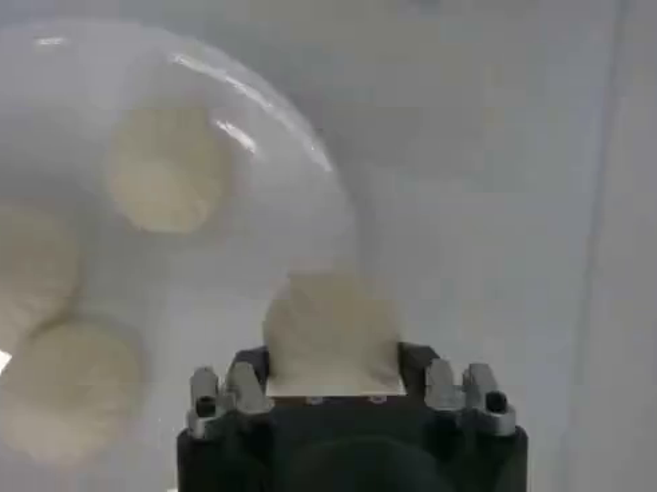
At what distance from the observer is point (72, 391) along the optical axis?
245 mm

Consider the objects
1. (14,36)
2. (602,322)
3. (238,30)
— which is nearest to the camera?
(14,36)

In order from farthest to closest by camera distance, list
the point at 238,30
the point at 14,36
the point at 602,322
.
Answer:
1. the point at 602,322
2. the point at 238,30
3. the point at 14,36

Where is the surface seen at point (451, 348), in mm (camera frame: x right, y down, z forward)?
(92, 77, 332)

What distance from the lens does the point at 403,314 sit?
32.0cm

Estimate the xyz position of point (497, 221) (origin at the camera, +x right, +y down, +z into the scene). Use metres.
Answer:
(0.128, -0.019, 0.340)

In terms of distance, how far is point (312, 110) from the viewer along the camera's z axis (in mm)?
304

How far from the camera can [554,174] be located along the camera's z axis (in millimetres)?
354

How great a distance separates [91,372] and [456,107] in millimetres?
302

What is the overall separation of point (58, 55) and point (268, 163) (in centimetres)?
13.4

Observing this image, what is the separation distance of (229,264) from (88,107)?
0.12m

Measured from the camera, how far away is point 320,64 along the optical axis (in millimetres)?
308

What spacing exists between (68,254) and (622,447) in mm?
434

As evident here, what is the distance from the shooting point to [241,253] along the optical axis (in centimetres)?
28.8

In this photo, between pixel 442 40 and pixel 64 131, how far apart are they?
10.39 inches

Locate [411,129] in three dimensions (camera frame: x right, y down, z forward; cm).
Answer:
(6.0, -8.4, 32.3)

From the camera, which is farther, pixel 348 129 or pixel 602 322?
pixel 602 322

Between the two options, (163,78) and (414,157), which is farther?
(414,157)

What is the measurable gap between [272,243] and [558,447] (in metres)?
0.29

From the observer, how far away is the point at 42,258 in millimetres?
256

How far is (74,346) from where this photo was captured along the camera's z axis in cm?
25.3

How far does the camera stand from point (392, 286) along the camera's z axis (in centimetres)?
31.8

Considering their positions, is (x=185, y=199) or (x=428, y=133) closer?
(x=185, y=199)
